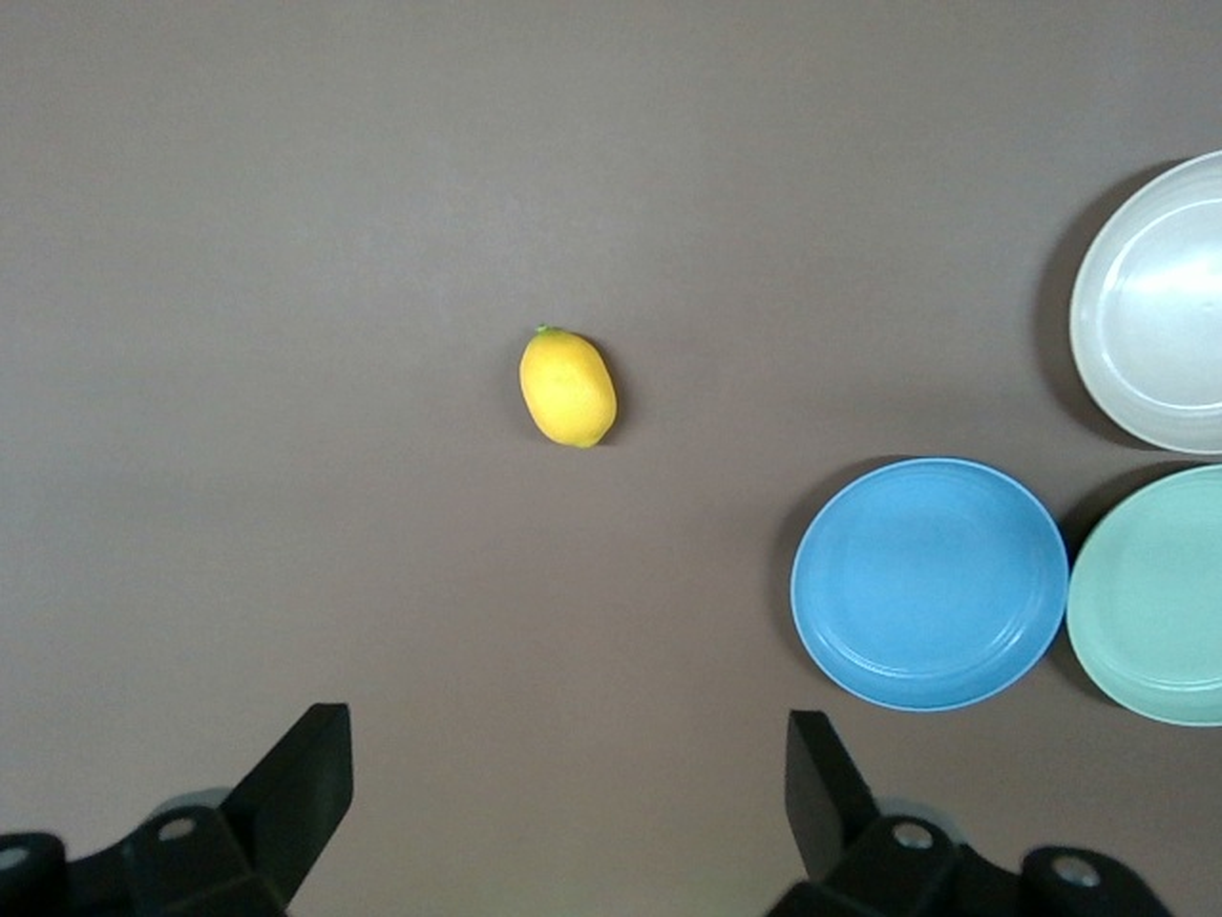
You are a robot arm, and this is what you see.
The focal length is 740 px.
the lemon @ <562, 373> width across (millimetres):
61
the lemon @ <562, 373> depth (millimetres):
515
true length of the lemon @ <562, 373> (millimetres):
94
